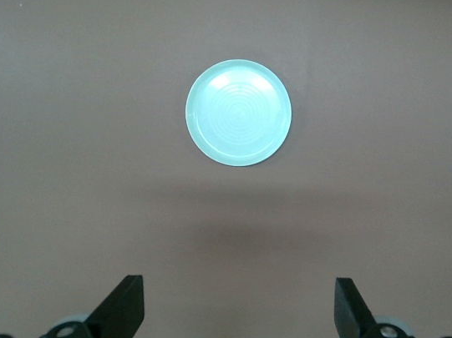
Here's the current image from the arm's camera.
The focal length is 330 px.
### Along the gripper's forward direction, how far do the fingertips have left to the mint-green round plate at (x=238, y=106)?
43.0 cm more.

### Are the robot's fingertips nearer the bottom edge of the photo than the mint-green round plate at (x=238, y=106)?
Yes.

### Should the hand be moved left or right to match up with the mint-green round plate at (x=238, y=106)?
I'm going with left.

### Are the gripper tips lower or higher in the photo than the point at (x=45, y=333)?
In the photo, the gripper tips appear higher than the point at (x=45, y=333).

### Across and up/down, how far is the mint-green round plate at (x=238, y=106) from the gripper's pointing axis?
Move 3.0 cm left and 12.5 cm up.

